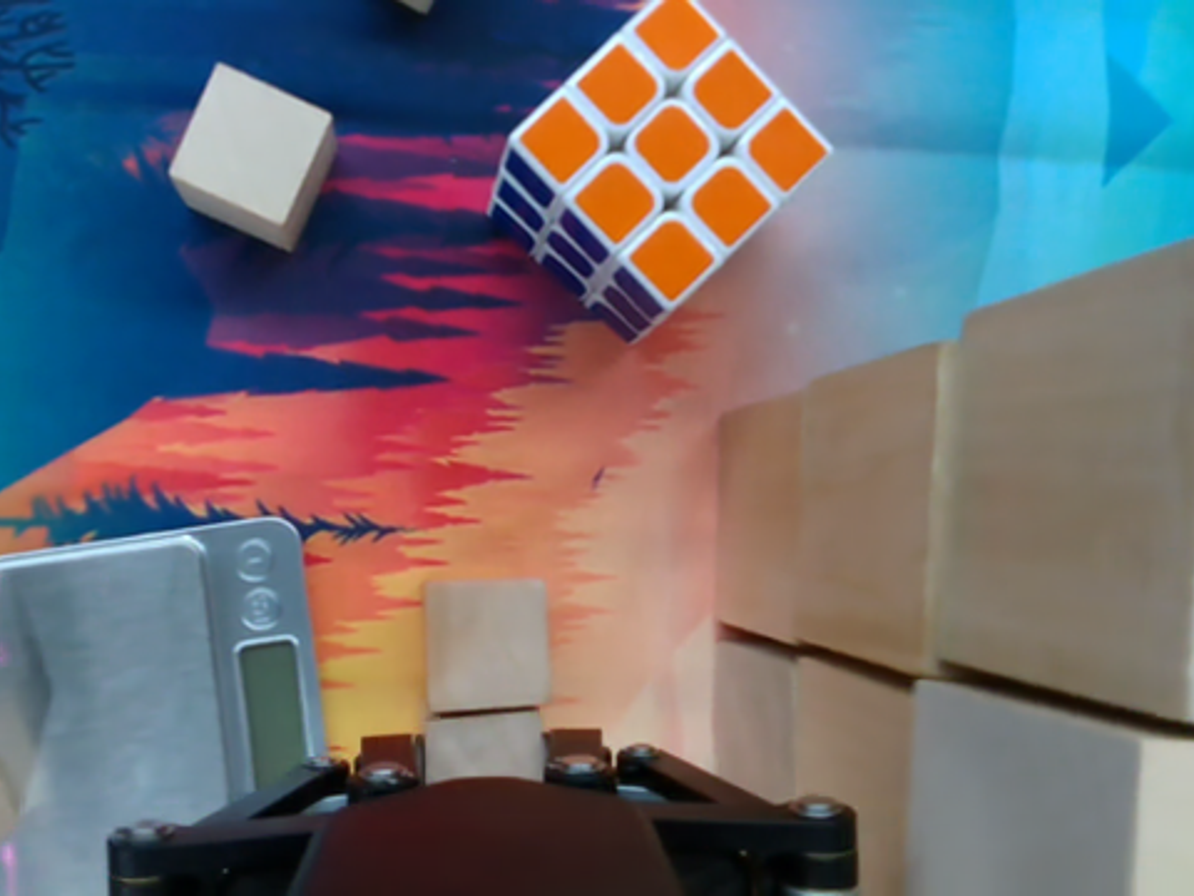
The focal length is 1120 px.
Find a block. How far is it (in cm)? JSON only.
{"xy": [1108, 606], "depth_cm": 14.9}
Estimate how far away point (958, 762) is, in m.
0.177
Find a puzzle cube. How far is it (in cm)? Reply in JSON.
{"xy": [665, 150], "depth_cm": 25.9}
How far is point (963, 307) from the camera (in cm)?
32.3
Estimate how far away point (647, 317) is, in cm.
27.3
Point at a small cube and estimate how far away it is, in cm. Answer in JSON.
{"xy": [488, 648], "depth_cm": 27.6}
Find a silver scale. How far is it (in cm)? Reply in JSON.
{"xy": [145, 633], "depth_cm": 28.3}
